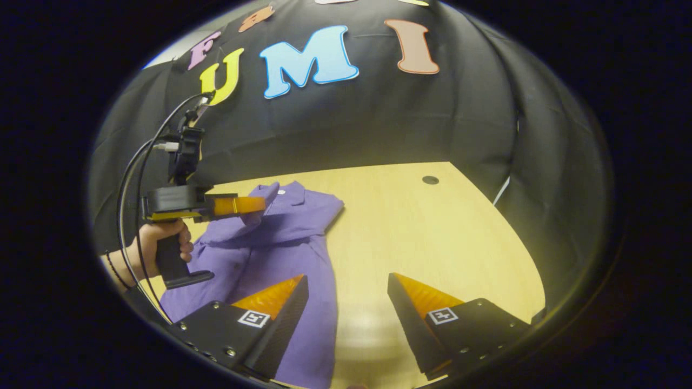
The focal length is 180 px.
point column 397, row 234 depth value: 13.2 inches
point column 457, row 163 depth value: 22.2 inches
point column 384, row 110 depth value: 19.3 inches
point column 295, row 198 depth value: 19.2 inches
point column 263, row 109 depth value: 20.1 inches
point column 251, row 243 depth value: 13.5 inches
point-to-point distance point column 251, row 243–point column 295, row 198: 7.9 inches
distance from camera to point column 491, row 247: 9.6 inches
